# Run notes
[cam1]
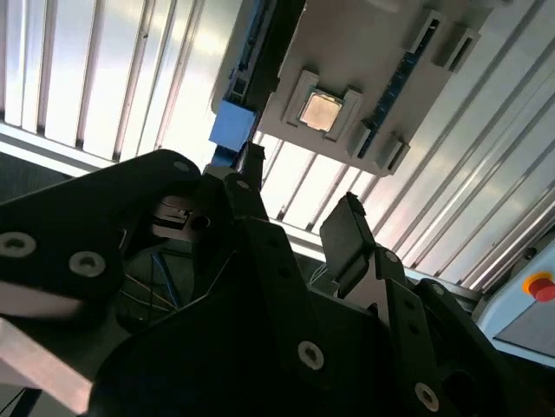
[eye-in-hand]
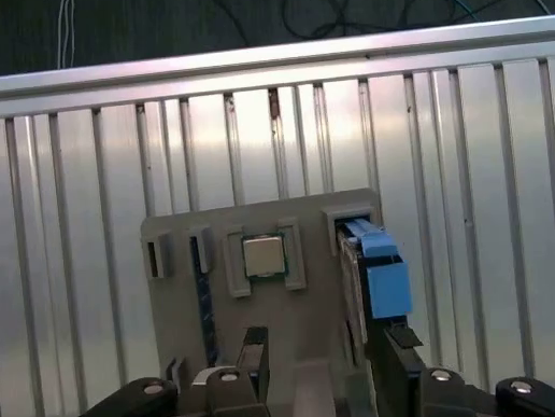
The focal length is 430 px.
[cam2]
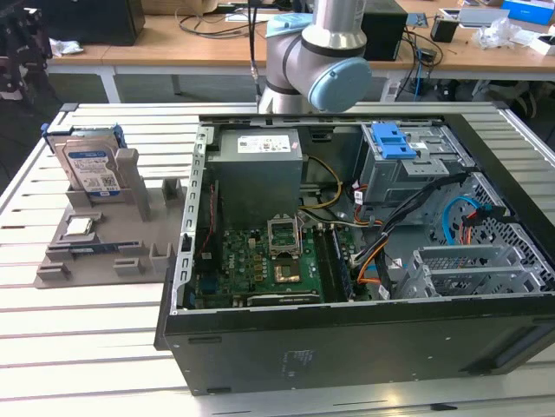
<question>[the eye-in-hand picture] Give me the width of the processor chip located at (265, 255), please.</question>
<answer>3.3 cm.</answer>
